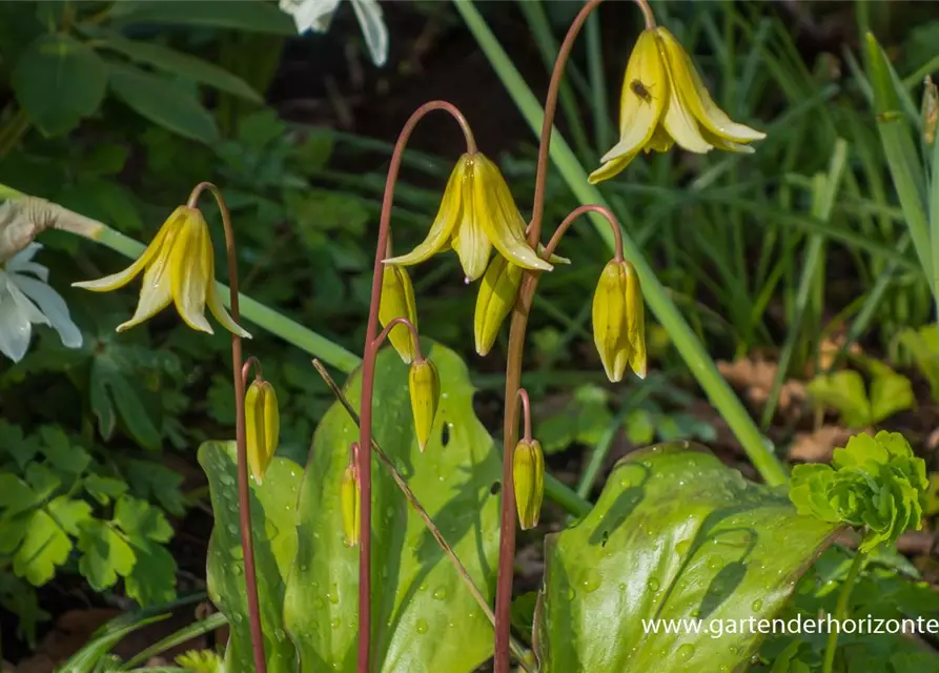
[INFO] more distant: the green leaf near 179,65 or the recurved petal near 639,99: The green leaf
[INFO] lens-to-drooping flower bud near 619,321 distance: 18.1 in
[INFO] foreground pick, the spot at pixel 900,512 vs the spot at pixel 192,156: The spot at pixel 900,512
